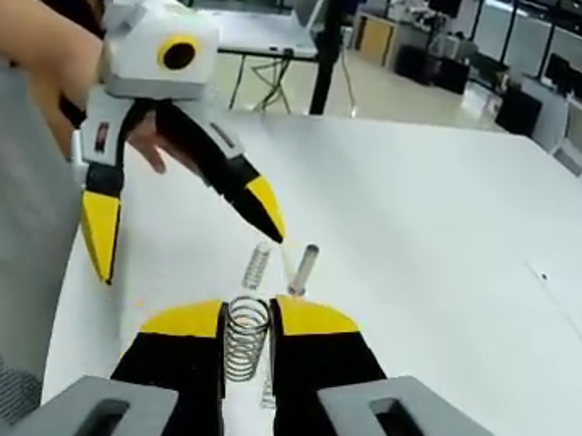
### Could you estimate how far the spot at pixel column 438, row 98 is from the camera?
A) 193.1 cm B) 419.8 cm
B

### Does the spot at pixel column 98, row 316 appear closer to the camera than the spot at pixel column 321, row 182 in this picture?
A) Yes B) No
A

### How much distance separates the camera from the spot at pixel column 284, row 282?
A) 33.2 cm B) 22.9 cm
A

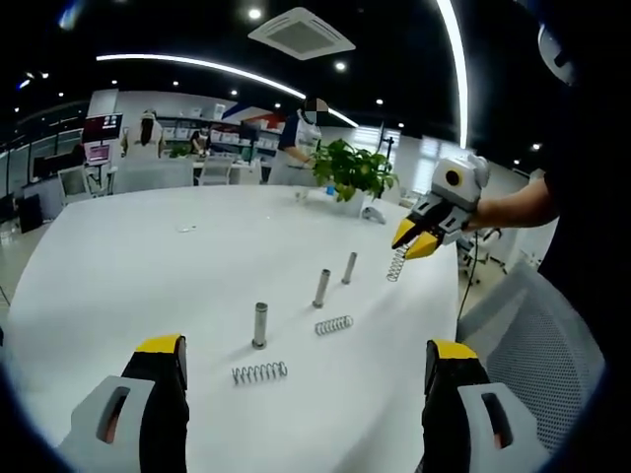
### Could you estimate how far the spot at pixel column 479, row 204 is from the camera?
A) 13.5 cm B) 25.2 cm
B

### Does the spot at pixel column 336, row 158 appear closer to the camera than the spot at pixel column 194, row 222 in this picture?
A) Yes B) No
B

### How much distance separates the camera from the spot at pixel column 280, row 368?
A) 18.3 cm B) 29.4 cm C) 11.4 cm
A

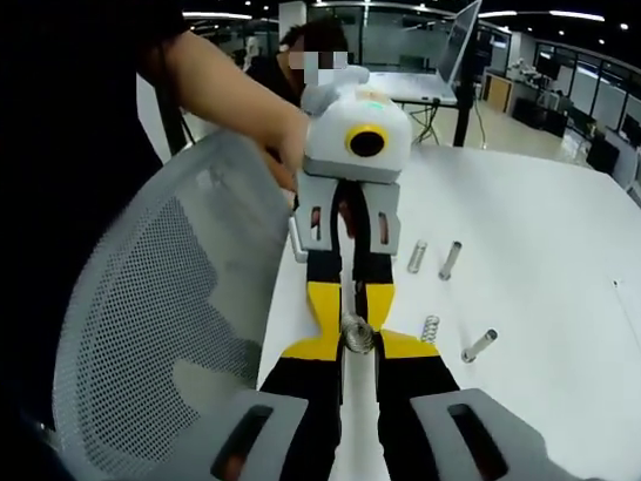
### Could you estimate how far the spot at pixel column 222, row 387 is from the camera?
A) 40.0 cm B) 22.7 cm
B

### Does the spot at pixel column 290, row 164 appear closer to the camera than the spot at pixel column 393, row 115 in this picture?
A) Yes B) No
B

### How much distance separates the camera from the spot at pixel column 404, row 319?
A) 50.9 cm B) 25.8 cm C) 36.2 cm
B

